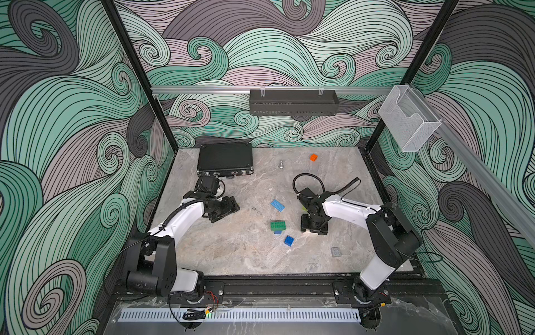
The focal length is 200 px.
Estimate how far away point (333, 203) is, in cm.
62.9
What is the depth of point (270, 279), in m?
0.788
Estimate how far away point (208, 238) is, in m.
0.884
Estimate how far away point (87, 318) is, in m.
0.647
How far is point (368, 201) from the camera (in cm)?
101.2
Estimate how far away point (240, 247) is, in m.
0.862
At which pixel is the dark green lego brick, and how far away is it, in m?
(275, 226), 0.866 m
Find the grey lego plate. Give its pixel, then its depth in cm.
(336, 251), 83.1 cm
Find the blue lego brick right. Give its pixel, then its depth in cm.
(288, 240), 86.1 cm
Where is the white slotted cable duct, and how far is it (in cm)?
(128, 315), 70.9 cm
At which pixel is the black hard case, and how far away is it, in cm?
(239, 160), 110.5 cm
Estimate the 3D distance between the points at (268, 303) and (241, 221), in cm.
33.7
